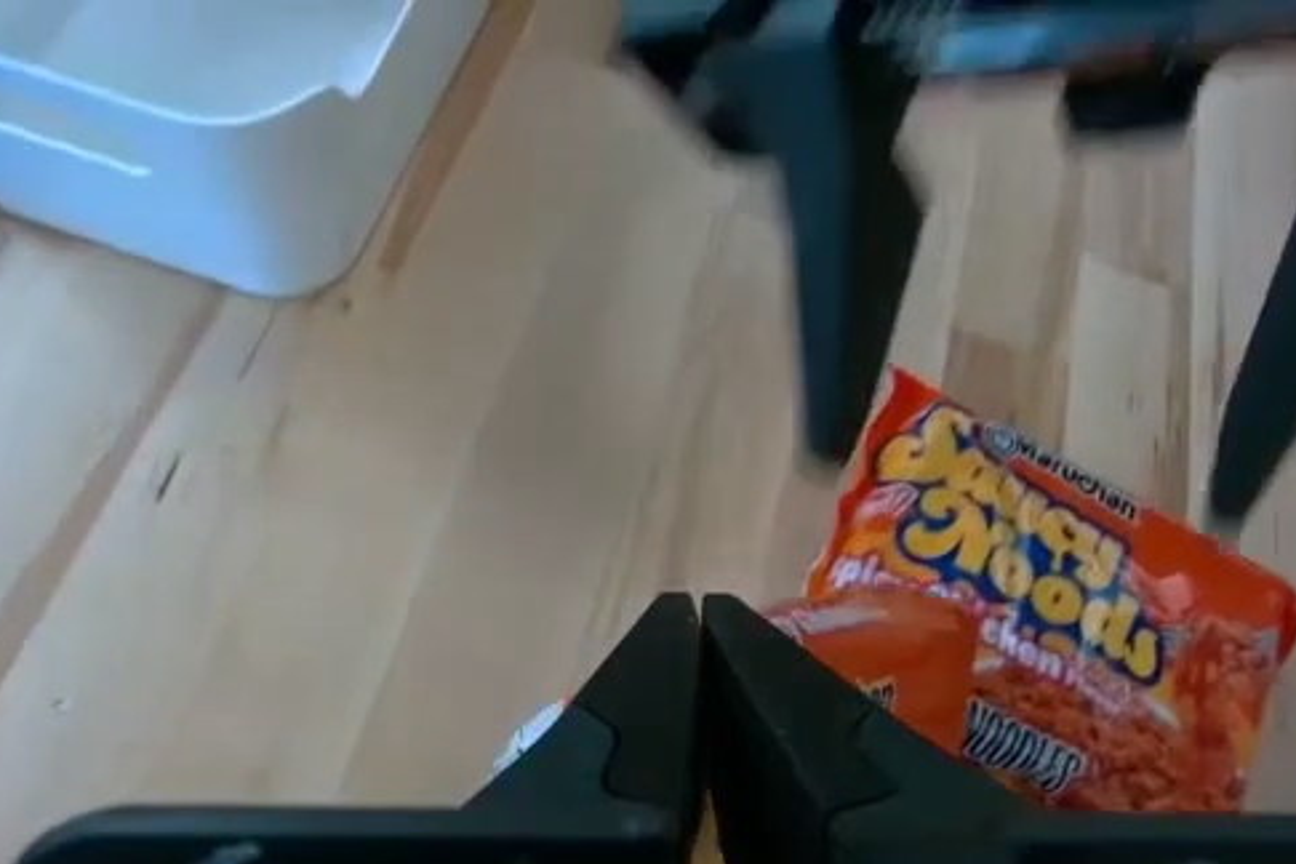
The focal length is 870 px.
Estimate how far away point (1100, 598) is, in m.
0.222
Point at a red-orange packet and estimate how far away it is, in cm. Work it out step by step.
Position in the image: (1140, 630)
Edge pixels: (838, 513), (1254, 741)
Size in pixels = √((1254 - 838)² + (741 - 513)²) = 474 px
Actual size ≈ 12.1 cm
Depth = focal length · actual size / size in pixels = 870 · 12.1 / 474 = 22.2 cm
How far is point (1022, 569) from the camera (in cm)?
22.1
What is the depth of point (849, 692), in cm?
7.7
